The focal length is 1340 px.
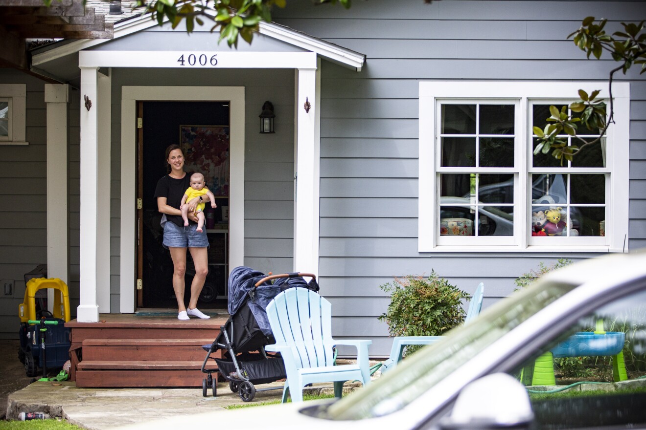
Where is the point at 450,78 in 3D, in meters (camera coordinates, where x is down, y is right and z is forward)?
(-1.47, 1.38, 14.37)

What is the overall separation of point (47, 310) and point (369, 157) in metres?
3.87

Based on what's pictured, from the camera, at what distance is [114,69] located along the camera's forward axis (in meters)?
15.1

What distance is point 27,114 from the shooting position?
15586 millimetres

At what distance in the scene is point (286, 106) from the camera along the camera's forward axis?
15023mm

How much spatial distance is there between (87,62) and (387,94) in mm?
3348

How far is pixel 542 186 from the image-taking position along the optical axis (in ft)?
47.7

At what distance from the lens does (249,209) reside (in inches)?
593

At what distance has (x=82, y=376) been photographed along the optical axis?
40.7 feet

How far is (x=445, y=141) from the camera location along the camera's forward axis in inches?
569

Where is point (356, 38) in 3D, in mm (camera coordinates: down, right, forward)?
(-1899, 356, 14375)

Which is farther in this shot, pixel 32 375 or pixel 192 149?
pixel 192 149

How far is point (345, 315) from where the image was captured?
1439 centimetres

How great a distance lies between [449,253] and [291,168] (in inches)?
81.4

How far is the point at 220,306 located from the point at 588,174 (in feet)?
15.4

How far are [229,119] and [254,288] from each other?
3993 mm

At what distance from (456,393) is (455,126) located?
36.1 feet

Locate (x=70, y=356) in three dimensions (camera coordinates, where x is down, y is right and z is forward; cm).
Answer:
(140, -249, 1315)

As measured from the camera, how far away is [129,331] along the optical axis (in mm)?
13117
